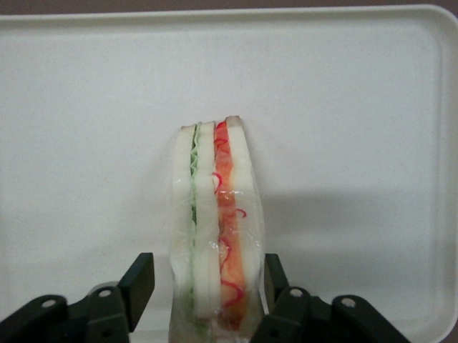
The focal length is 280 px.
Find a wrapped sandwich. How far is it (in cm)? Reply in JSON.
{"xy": [215, 229], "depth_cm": 14.6}
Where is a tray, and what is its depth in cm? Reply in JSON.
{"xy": [358, 108], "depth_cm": 21.5}
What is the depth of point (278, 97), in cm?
21.4
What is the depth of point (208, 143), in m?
0.191
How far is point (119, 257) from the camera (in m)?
0.221
